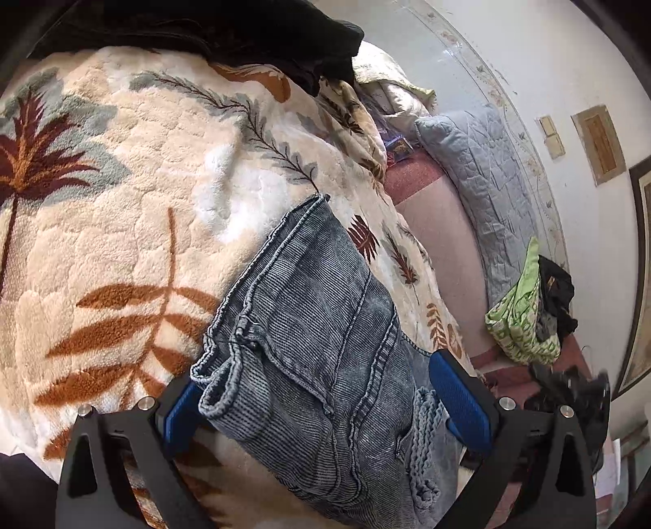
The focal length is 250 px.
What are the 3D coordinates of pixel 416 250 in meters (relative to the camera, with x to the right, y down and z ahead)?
(0.217, -0.068, 0.557)

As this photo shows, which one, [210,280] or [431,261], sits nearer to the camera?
[210,280]

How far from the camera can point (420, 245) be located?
0.632m

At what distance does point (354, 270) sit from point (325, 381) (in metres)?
0.082

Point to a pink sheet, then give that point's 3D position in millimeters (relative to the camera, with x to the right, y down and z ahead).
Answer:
(439, 243), at (323, -100, 647)

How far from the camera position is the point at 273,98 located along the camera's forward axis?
232 mm

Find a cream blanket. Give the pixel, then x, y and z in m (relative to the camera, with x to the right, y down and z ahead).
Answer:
(134, 211), at (-0.092, -0.033, 0.092)

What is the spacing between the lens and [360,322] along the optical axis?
16.4cm

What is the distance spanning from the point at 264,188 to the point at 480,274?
2.335ft

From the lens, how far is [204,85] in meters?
0.163

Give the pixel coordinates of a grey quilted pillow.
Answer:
(480, 183)

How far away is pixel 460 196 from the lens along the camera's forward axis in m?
0.606

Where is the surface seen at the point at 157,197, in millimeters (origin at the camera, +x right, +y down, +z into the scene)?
(-87, -43, 104)

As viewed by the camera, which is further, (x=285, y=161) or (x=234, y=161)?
(x=285, y=161)

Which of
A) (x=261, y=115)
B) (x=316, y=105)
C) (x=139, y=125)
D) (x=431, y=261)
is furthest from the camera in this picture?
(x=431, y=261)

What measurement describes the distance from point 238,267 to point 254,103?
17.9cm

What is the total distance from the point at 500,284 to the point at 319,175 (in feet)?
2.210

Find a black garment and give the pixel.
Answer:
(228, 33)

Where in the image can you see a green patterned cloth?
[521,321]

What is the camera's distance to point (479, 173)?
0.534m

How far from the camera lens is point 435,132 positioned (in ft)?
1.722

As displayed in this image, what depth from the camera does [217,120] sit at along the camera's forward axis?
158 mm
